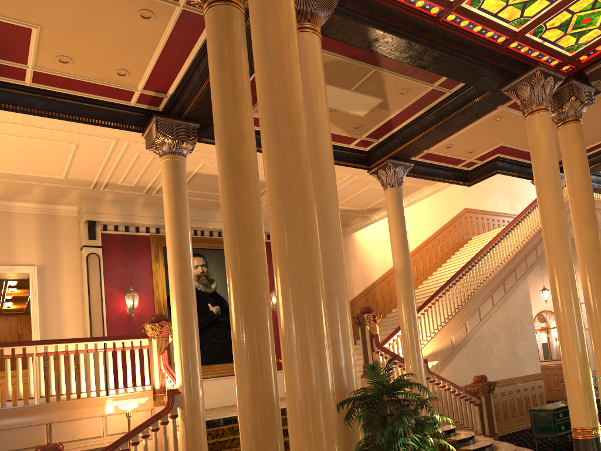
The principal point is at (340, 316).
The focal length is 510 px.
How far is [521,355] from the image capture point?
13.5m

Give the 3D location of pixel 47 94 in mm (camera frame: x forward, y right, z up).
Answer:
(6795, -3941, 2950)

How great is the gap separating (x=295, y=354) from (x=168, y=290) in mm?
9317

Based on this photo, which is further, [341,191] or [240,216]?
[341,191]

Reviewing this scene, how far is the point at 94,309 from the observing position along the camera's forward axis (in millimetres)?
10879

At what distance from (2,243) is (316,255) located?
9640 mm

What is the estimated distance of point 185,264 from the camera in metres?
7.17

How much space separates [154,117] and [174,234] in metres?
1.63

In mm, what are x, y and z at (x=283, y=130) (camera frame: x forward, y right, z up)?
(3602, -420, 1315)

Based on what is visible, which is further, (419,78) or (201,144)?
(201,144)

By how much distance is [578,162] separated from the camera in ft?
25.0

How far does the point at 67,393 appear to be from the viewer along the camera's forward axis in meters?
10.7

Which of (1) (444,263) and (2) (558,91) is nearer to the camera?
(2) (558,91)

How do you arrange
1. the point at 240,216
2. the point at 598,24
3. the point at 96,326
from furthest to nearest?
the point at 96,326 → the point at 598,24 → the point at 240,216

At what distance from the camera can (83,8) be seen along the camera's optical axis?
17.9 ft

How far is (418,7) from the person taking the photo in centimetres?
603

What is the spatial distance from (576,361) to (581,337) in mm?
328

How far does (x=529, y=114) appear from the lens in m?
7.29

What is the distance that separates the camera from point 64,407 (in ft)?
23.7

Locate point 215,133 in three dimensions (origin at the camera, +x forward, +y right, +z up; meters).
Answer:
(4.39, -1.10, 1.58)

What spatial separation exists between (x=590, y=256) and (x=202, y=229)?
8792mm

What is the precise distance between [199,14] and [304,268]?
4032mm

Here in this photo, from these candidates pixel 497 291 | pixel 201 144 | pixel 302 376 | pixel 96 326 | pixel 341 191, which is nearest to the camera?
pixel 302 376
